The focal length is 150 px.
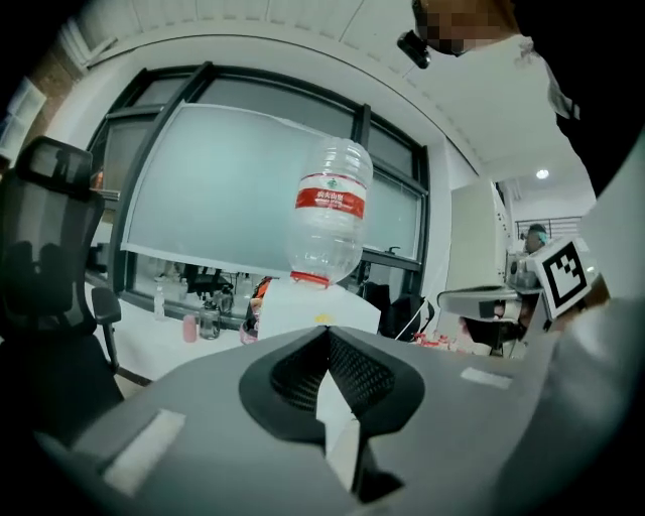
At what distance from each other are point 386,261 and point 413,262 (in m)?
0.365

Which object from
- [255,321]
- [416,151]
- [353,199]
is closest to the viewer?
[353,199]

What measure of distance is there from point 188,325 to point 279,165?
1.121m

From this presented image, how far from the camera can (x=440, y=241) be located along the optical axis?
49.63 inches

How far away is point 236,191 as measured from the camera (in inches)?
34.33

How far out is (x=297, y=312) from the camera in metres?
0.311

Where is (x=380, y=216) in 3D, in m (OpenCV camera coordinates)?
(0.490, -0.339, 1.274)

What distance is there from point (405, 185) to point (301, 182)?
136.5cm

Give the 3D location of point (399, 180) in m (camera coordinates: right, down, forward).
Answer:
(0.720, -0.711, 1.298)

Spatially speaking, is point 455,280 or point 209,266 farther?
point 455,280

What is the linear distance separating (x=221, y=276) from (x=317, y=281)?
0.935 meters

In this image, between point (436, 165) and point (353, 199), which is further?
point (436, 165)

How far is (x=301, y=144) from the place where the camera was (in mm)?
1015

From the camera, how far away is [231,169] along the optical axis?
0.848m

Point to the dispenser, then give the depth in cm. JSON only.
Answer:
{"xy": [316, 312], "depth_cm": 32.1}

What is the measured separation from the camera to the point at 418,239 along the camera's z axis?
4.691ft

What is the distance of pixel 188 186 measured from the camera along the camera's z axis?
0.752 metres

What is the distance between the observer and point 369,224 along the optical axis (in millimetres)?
1227
